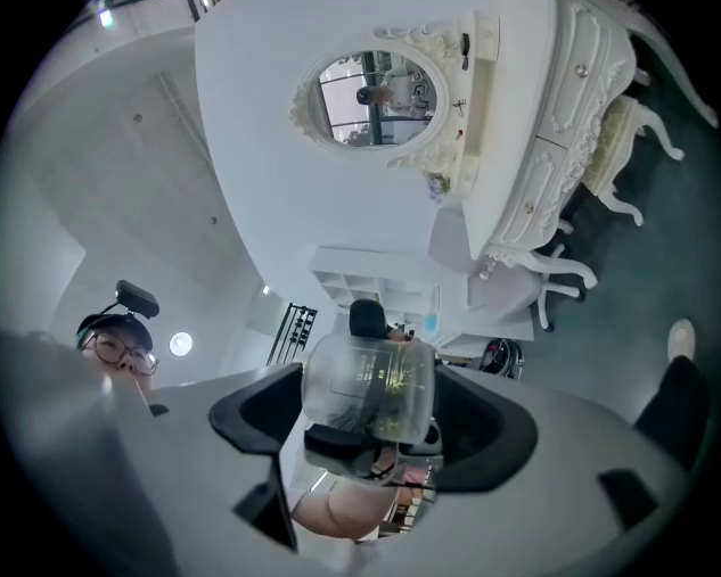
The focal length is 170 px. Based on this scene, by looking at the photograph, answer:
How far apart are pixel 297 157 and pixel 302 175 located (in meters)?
0.127

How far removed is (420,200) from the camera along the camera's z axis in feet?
3.032

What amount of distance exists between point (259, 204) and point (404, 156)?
1214mm

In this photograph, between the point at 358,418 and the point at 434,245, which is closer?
the point at 358,418

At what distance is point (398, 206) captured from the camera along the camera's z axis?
100.9cm

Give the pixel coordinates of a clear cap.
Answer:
(368, 388)

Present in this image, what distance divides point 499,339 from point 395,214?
1.428 m

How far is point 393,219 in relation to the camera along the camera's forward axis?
3.634ft

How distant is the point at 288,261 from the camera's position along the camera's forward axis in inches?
78.22

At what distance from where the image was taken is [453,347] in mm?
1644

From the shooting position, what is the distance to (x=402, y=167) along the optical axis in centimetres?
74.0

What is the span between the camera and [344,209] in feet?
3.740

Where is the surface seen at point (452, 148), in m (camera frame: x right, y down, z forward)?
(0.409, -0.622, 0.580)

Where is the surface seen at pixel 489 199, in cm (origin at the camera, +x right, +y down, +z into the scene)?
(44.3, -30.5, 46.9)

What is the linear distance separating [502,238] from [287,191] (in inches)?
51.10

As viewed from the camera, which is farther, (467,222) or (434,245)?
(434,245)

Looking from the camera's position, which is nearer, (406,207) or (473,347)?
(406,207)

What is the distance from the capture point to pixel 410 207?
990 mm
